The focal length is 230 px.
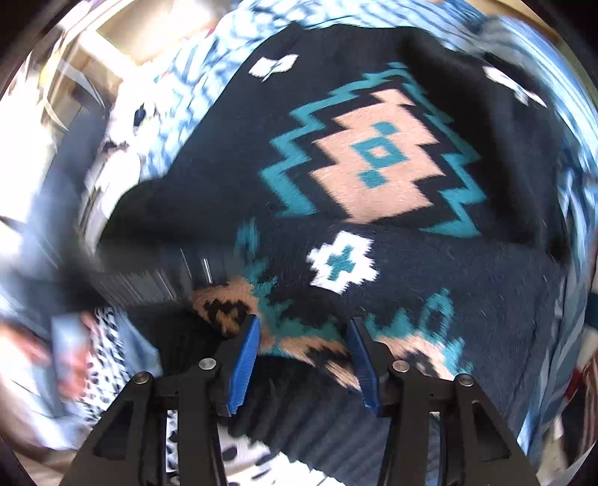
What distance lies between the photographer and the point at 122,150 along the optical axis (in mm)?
403

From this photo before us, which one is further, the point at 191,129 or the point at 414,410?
the point at 191,129

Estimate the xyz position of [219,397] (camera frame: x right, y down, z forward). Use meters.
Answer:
(-0.026, 0.044, 0.063)

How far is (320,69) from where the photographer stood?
0.22 meters

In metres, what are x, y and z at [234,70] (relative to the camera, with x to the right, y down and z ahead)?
(-0.106, -0.308, 0.266)

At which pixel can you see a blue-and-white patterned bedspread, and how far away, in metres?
(187, 86), 0.309 metres

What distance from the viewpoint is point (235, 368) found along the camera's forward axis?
2.96 inches

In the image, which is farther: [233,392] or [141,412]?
[233,392]

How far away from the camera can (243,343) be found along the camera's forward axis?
9.0 cm

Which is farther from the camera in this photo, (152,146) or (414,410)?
(152,146)

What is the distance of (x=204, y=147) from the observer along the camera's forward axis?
0.798ft

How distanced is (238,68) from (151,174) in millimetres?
217

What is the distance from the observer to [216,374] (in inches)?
2.74

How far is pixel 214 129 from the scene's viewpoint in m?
0.24

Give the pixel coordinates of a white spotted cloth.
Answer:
(112, 337)

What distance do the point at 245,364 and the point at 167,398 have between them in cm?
3.5

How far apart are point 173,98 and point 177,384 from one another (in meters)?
0.50

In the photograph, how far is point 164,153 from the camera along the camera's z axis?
276 mm

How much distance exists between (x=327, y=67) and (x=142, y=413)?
34.7 cm
